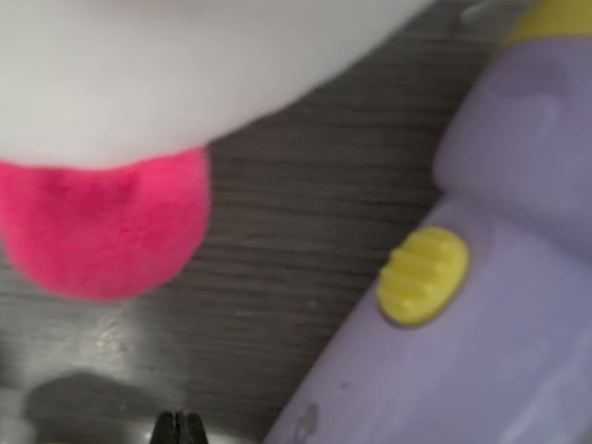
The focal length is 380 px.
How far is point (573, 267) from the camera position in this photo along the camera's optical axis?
6.3 cm

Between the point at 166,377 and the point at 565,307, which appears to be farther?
the point at 166,377

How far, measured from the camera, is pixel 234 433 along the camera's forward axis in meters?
0.104

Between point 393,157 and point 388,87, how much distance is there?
14 millimetres

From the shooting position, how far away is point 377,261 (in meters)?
0.099

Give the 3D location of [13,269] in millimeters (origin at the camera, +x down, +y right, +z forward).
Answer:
(12, -74, 84)

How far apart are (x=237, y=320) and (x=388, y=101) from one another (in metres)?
0.059

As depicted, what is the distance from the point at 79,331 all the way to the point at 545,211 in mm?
98

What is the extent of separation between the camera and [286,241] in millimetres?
94

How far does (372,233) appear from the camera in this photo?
0.318 feet

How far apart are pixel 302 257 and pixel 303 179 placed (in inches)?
0.70

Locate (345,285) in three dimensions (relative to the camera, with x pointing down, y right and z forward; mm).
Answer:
(14, 11, 99)

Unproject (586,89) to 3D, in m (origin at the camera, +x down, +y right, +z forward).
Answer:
(-0.016, 0.035, 0.061)

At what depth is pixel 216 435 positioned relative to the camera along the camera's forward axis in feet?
0.338

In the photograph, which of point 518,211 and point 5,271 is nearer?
point 518,211

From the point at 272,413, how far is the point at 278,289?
0.108 feet

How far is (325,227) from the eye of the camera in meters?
0.095

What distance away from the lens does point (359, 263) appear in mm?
98

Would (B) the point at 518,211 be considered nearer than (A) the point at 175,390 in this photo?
Yes

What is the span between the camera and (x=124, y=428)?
0.099 m

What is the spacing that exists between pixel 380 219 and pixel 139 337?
0.218 ft
